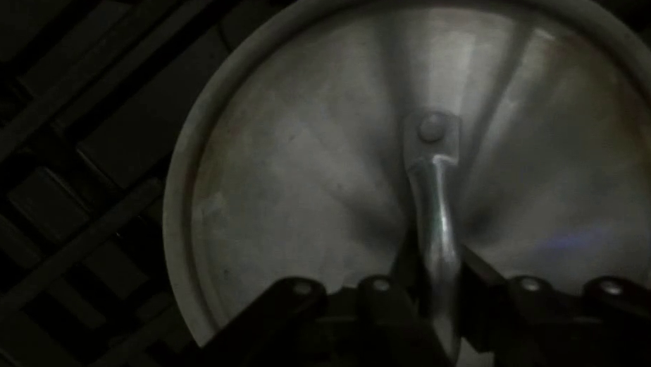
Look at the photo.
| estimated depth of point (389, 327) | 10 cm |
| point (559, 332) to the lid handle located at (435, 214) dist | 6 cm |
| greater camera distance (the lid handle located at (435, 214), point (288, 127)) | point (288, 127) |
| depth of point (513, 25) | 17 cm |
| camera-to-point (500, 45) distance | 17 cm |
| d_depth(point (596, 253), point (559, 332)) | 8 cm |
